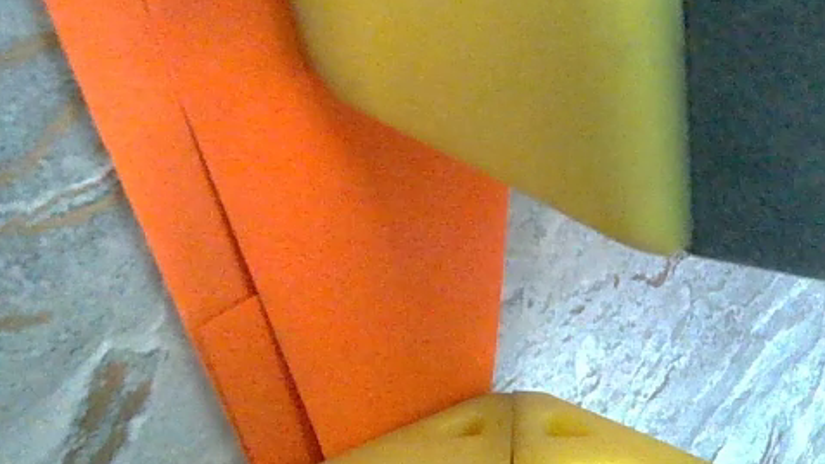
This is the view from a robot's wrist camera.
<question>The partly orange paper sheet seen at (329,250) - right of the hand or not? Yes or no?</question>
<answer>no</answer>
